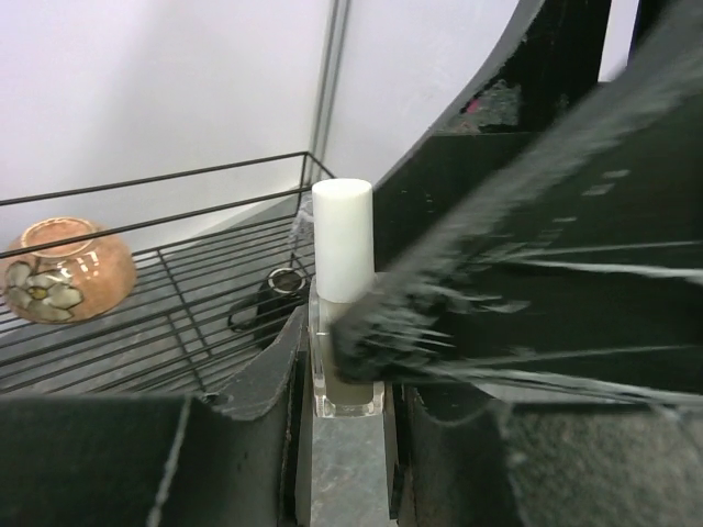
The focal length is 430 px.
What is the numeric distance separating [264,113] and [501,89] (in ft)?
2.414

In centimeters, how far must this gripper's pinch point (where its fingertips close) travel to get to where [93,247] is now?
41.0

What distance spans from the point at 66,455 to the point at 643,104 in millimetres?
79

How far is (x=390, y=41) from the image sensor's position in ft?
2.479

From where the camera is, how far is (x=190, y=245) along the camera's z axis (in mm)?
767

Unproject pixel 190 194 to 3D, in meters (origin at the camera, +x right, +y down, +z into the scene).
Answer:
(-0.292, -0.123, 0.748)

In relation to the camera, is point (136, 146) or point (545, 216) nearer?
point (545, 216)

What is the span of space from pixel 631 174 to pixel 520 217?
1.8cm

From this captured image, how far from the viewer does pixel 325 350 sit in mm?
113

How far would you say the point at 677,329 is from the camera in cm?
7.7

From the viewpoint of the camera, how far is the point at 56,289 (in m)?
0.424

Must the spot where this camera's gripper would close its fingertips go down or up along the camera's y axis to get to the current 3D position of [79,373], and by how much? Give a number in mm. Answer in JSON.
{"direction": "down", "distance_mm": 123}

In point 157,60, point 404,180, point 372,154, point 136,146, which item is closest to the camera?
point 404,180

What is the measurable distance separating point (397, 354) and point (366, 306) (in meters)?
0.011

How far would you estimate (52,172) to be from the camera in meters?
0.541

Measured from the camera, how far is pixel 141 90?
0.578 metres

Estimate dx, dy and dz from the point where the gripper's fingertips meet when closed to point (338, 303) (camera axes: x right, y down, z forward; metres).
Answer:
(-0.003, -0.008, -0.035)

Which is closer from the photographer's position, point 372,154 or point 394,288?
point 394,288

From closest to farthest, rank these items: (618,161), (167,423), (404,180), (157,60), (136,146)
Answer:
1. (167,423)
2. (618,161)
3. (404,180)
4. (157,60)
5. (136,146)

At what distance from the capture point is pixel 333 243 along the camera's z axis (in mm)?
109

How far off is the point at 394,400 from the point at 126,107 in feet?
2.027

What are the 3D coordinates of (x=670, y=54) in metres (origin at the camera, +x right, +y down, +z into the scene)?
(0.045, -0.030, 0.061)

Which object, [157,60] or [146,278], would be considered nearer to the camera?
[157,60]

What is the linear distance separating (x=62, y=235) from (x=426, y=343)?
0.494 m

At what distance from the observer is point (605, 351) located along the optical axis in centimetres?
7.9

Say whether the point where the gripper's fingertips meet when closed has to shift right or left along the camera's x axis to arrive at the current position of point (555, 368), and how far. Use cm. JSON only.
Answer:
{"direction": "right", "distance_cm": 3.8}

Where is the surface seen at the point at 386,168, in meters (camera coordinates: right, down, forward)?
(0.058, -0.199, 0.886)
